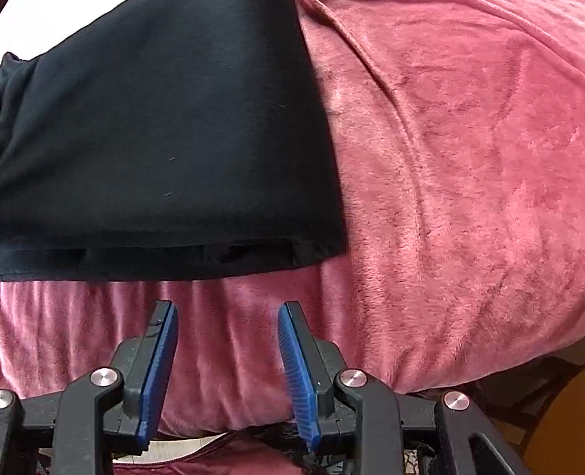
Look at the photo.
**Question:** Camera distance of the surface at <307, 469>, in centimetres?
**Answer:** 14.2

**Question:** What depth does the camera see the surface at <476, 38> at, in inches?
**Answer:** 7.4

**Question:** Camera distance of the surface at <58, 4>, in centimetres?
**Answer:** 31.2

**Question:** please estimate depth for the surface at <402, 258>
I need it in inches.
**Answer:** 6.3

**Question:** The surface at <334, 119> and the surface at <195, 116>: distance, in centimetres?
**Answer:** 8.4

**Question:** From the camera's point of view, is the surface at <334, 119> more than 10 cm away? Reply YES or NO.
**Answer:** YES.

